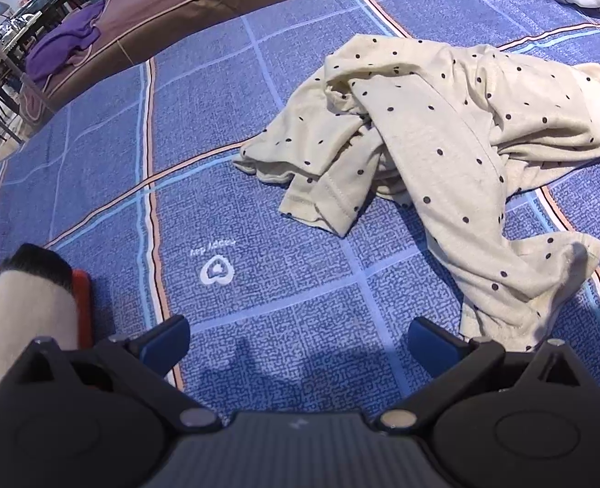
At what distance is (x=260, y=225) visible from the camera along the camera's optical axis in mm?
270

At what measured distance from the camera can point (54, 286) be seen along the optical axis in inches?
7.79

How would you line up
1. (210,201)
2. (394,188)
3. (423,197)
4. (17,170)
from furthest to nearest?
(17,170)
(210,201)
(394,188)
(423,197)

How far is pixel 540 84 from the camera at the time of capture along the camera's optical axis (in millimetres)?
197

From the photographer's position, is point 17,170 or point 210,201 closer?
point 210,201

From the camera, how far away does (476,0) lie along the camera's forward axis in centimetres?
31.6

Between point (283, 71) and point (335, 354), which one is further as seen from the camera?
point (283, 71)

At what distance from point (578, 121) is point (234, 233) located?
28.4cm

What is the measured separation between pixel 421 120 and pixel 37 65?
102.9 centimetres

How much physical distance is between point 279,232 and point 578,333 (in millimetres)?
231

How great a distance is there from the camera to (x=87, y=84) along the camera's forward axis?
0.695 metres

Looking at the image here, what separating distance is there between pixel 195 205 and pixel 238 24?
293mm

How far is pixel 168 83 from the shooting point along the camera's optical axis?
1.254 feet

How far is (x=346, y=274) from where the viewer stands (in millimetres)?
237

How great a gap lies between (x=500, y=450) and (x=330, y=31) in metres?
0.419

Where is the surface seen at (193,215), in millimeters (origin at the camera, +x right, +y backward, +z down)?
(-93, -289, -25)

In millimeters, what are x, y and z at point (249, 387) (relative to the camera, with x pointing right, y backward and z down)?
(-33, -212, 95)

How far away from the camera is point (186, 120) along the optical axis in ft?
1.123

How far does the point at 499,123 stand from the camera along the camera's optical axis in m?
0.202

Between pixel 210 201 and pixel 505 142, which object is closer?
pixel 505 142

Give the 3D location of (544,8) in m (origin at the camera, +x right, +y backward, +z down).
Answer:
(0.324, -0.281, -0.308)

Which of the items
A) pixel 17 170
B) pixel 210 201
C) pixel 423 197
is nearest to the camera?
pixel 423 197

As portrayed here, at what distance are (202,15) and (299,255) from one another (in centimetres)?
76.8
